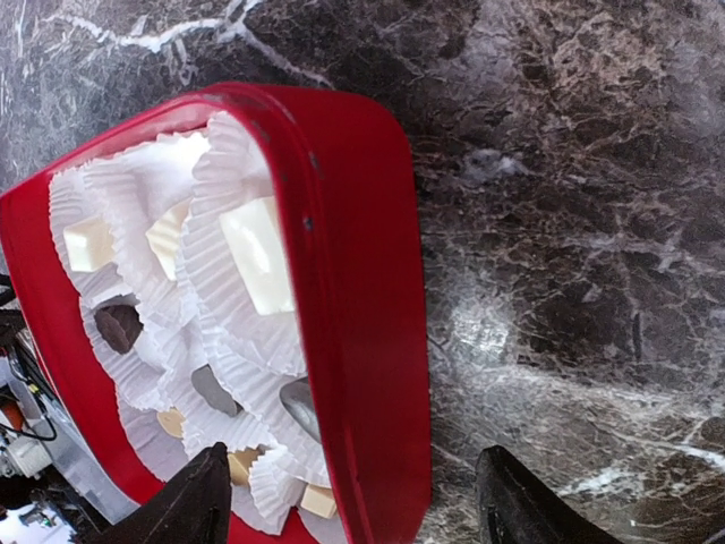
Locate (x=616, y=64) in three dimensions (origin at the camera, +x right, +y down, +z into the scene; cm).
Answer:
(6.7, -5.2, 7.2)

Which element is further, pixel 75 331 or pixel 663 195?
pixel 75 331

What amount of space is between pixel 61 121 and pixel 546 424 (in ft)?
0.945

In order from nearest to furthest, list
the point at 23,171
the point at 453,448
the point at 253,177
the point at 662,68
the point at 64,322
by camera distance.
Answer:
the point at 662,68 < the point at 253,177 < the point at 453,448 < the point at 64,322 < the point at 23,171

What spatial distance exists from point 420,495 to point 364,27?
0.157 metres

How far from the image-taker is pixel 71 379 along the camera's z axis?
0.567 feet

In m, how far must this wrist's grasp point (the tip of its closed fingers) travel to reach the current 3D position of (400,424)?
0.019

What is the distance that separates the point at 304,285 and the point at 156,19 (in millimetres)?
143

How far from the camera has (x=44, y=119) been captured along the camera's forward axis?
0.186 m

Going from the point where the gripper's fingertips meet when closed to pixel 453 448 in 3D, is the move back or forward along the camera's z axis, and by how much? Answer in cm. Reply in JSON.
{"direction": "forward", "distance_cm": 4.2}

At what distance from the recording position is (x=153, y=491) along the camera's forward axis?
18.7 centimetres

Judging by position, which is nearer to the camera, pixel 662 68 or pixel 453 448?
pixel 662 68

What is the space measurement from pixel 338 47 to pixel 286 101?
52 mm

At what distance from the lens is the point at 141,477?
0.193 metres

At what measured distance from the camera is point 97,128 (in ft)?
0.530

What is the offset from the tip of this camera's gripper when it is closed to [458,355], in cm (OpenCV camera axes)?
(3.4, -2.5, 2.7)

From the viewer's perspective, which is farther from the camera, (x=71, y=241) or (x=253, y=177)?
(x=71, y=241)

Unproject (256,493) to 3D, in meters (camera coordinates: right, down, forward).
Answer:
(-0.043, 0.100, 0.154)

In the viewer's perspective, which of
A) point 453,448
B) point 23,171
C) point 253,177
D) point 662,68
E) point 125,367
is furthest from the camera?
point 23,171

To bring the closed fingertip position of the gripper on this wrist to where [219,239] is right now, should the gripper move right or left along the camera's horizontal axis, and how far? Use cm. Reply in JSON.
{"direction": "left", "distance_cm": 4.2}

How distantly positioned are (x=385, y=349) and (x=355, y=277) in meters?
0.023

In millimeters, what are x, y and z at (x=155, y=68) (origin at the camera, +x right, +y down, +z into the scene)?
(-82, -85, 133)

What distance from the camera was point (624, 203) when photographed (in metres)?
0.084

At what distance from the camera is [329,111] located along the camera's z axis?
7.3cm

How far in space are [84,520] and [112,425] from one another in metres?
3.773

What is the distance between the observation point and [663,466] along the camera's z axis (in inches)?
3.90

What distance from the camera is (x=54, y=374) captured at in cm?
16.3
